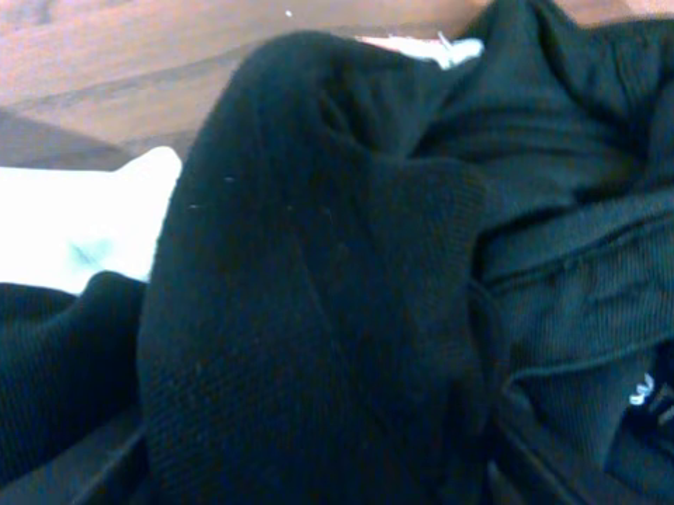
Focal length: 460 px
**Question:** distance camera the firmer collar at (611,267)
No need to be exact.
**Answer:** Approx. 0.12 m

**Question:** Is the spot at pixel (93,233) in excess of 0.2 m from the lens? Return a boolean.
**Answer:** False

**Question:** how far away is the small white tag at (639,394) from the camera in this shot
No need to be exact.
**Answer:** Approx. 0.11 m

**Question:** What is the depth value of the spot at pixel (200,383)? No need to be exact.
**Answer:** Approx. 0.06 m

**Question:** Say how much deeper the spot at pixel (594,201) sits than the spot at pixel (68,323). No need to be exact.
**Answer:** Approx. 0.05 m

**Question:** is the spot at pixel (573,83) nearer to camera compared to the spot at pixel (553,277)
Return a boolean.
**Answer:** False

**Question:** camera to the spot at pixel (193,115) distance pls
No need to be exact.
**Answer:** Approx. 0.18 m

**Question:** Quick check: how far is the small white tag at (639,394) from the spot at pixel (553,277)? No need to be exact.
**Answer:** Approx. 0.03 m

